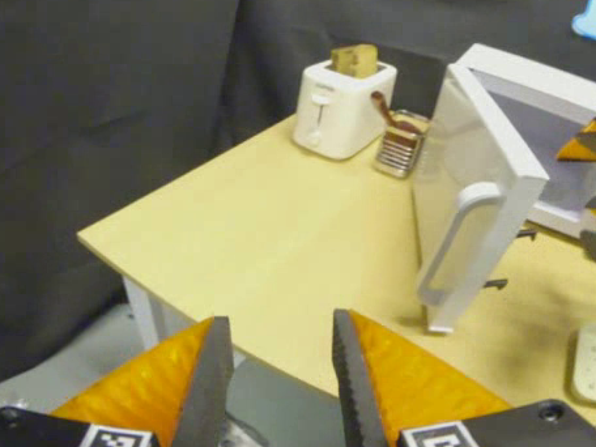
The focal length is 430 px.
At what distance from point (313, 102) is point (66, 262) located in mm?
718

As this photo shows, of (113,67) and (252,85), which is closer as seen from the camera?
(113,67)

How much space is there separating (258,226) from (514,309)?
1.310 ft

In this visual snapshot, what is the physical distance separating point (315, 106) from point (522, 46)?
0.620m

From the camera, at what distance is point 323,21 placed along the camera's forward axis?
3.308ft

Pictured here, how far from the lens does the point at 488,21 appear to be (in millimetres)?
862

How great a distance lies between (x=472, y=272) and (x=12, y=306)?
3.107 ft

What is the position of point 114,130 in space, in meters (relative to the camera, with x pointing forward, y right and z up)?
(0.852, -0.415, 0.226)

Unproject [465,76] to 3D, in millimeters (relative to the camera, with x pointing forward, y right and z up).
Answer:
(544, 253, 235)

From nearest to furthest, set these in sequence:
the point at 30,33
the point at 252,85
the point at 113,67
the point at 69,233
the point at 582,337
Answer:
the point at 582,337, the point at 30,33, the point at 113,67, the point at 69,233, the point at 252,85

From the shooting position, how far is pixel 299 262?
56.4cm

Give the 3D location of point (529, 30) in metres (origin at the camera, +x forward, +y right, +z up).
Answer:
(0.833, 0.606, 0.518)

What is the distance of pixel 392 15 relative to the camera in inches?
36.93

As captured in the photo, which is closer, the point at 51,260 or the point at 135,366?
the point at 135,366

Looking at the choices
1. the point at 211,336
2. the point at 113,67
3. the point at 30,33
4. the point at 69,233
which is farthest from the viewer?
the point at 69,233

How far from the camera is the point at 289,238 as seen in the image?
0.601 meters

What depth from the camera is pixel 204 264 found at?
0.534 metres

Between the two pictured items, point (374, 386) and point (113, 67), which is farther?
point (113, 67)

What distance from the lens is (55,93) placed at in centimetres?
66.9

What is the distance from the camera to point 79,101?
28.66 inches

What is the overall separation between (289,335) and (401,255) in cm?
22.9

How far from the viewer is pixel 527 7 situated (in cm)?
79.8

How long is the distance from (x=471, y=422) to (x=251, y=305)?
1.419 feet
